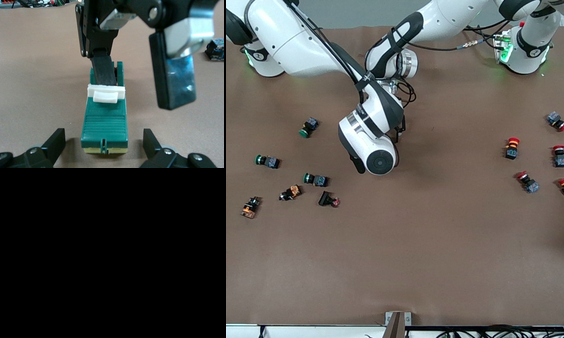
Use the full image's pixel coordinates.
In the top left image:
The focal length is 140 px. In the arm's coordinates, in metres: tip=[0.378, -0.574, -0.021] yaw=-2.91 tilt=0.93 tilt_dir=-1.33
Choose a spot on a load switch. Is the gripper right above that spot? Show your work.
Load switch: pixel (105, 119)
Where the gripper would land: (104, 136)
Error right in the picture ~ 0.004 m
Error up in the picture ~ -0.002 m
Picture right, in the arm's axes = (cos(yaw), sin(yaw)) = (cos(-2.91), sin(-2.91)) = (-0.973, -0.230)
Picture up, in the arm's axes = (-sin(yaw), cos(yaw)) = (0.230, -0.973)
Move = error right * picture right + error up * picture up = 0.004 * (-0.973, -0.230) + (-0.002) * (0.230, -0.973) = (-0.004, 0.001) m
Target = tip + move = (0.378, -0.574) + (-0.004, 0.001) = (0.374, -0.573) m
Distance to move = sqrt((-0.004)**2 + 0.001**2) = 0.004 m
Lined up (within 0.02 m)? 0.004 < 0.02, so yes
